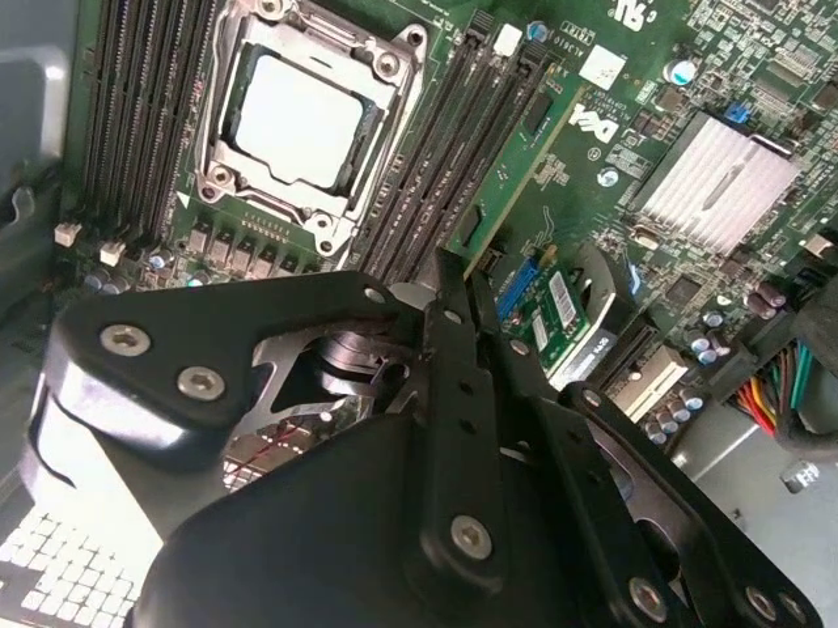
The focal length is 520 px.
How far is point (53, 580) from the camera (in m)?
0.190
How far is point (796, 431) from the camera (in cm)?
20.2
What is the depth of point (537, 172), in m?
0.213
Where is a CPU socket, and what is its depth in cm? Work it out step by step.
Location: (312, 97)
Edges: (205, 106), (396, 146)
Size in pixels = sqrt((396 - 205)^2 + (146 - 106)^2) = 195 px
Actual size ≈ 7.7 cm
Depth = focal length * actual size / size in pixels = 520 * 7.7 / 195 = 20.5 cm
